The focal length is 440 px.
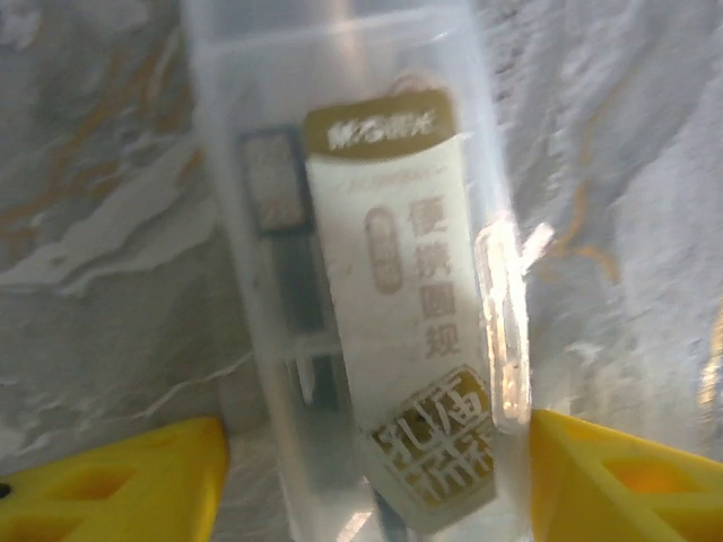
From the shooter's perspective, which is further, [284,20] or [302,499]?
[302,499]

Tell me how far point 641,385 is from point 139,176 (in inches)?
4.28

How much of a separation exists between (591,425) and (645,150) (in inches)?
2.07

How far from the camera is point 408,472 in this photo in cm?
8.1

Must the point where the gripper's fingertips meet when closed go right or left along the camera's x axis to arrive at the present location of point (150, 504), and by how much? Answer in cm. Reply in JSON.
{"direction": "left", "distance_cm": 3.4}

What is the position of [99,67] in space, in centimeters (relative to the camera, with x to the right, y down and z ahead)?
(-4.6, -3.6, 7.6)

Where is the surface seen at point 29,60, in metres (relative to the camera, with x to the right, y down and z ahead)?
(-0.058, -0.037, 0.076)

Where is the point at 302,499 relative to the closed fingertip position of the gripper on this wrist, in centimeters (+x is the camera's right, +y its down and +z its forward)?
(-1.4, 1.4, 0.2)

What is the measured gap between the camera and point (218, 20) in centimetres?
7.5

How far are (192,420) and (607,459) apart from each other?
7.6 centimetres

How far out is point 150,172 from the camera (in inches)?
3.17

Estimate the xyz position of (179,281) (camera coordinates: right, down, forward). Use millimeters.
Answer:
(-36, 2, 85)

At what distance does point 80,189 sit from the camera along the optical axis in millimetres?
81

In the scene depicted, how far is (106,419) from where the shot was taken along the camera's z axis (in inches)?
3.61

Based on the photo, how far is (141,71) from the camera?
3.01 inches

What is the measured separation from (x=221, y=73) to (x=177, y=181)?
2.1 cm

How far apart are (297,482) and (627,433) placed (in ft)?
0.237

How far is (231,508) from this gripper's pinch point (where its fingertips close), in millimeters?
35

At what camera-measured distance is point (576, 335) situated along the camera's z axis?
9.0 cm

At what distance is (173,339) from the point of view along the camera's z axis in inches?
3.47

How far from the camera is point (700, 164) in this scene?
0.082 meters

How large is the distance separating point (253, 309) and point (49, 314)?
0.133 ft
